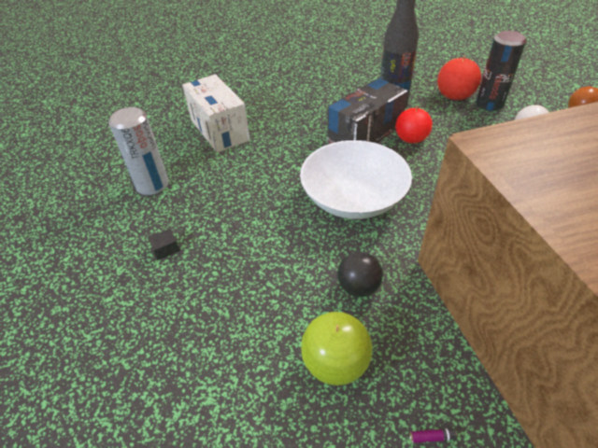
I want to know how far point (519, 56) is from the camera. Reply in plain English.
The depth of point (519, 56) is 75.3 centimetres.
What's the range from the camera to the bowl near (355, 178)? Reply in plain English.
Along the camera's viewing axis, the bowl near (355, 178) is 70.5 centimetres out.
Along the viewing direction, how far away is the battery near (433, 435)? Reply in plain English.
The z-distance from the camera to the battery near (433, 435) is 42.9 centimetres.
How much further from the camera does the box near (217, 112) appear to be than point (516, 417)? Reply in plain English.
The box near (217, 112) is more remote from the camera than point (516, 417) by 27.9 centimetres.
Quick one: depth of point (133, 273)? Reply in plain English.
The estimated depth of point (133, 273) from the camera is 59.5 centimetres.
